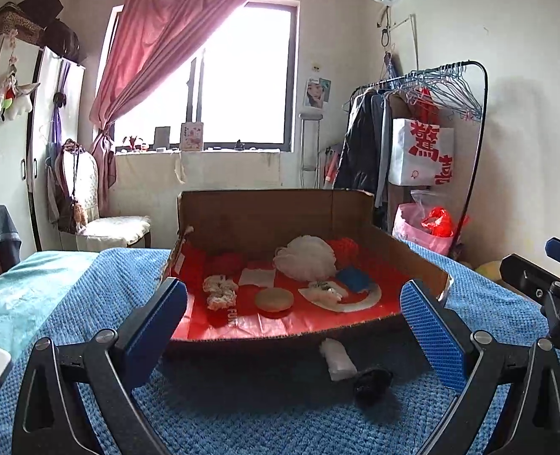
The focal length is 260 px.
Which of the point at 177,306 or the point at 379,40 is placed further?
the point at 379,40

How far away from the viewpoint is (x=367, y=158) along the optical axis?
4.079 ft

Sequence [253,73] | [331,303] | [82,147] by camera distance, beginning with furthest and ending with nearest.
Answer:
[253,73] → [82,147] → [331,303]

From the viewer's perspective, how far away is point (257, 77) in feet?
6.097

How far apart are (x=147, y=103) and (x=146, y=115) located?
10.2 cm

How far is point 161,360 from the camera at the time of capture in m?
0.233

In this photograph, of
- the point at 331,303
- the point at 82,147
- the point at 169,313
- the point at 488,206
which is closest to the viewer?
the point at 169,313

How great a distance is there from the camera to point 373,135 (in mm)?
1227

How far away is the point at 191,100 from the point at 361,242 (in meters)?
1.870

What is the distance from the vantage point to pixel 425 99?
1024 millimetres

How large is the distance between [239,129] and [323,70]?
845mm

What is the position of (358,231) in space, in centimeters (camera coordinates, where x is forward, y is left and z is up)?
(51.8, -16.0, -1.0)

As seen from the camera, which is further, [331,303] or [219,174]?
[219,174]

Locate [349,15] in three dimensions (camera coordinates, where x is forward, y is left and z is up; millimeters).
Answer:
(1671, -594, 1848)

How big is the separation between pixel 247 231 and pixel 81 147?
178.7 centimetres

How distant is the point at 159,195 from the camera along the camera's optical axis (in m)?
1.858

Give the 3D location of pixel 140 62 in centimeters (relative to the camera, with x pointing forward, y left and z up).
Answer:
(152.9, 112.7, 126.2)

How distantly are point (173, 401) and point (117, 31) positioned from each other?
2.423 m

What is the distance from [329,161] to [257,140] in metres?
0.595

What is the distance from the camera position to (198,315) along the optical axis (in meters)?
0.306

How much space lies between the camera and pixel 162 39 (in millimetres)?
1467

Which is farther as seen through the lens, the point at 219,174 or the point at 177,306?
the point at 219,174

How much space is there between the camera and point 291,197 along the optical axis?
1.549 feet
